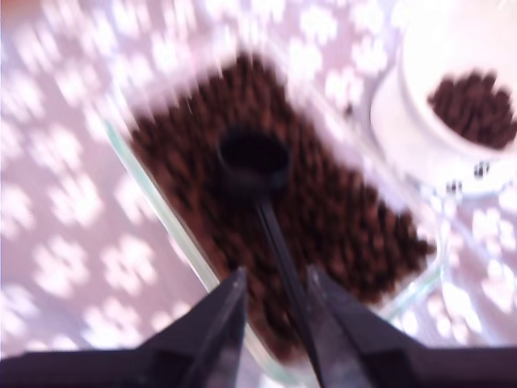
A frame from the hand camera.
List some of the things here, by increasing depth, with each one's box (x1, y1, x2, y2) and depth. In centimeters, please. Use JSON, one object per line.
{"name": "clear glass container", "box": [106, 26, 448, 386], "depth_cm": 17.4}
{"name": "brown coffee bean", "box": [415, 240, 431, 257], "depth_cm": 19.2}

